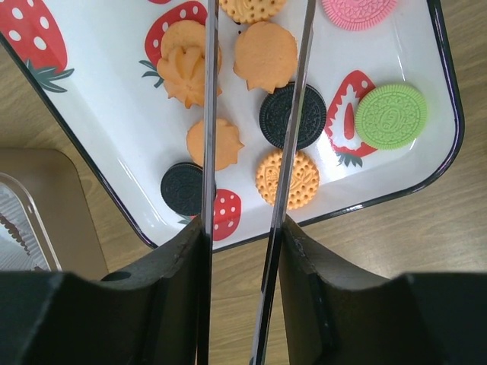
Prompt: Imagine a barrier running down the left edge of the frame. Which would be nearer to it sideways, the orange cookie @ (266,49) or the black cookie @ (181,184)?
a. the orange cookie
b. the black cookie
Response: b

Prompt: Suppose a toy car drives from the tray @ (122,123) straight to the photo's right side. Does it have to cross the middle of the photo?
a. no
b. yes
Response: b

Prompt: If the picture were rotated 270 degrees clockwise, would the orange cookie @ (266,49) appear below or above the black cookie @ (181,184)?
a. below
b. above
Response: b

Prompt: Reading the picture as a north-up map, is the orange cookie @ (266,49) further south than the black cookie @ (181,184)?
a. yes
b. no
Response: b

Prompt: If objects in the photo were listed from top to bottom, which of the orange cookie @ (266,49) or the black cookie @ (181,184) would come later?
a. the black cookie
b. the orange cookie
Response: a

